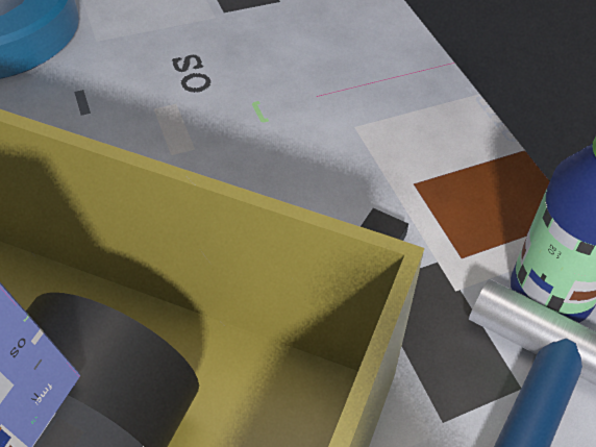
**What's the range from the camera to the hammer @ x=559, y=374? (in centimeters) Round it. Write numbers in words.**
Thirty-six centimetres.

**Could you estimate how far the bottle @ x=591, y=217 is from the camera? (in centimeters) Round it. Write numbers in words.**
Thirty-three centimetres.

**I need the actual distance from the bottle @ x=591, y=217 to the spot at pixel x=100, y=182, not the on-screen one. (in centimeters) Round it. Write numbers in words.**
Twenty-four centimetres.

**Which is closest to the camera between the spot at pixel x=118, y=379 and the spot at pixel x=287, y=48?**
The spot at pixel x=118, y=379.

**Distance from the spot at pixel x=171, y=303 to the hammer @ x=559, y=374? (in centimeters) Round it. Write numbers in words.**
Twenty-two centimetres.

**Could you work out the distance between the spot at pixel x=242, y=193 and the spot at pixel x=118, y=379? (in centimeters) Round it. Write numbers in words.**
Nine centimetres.

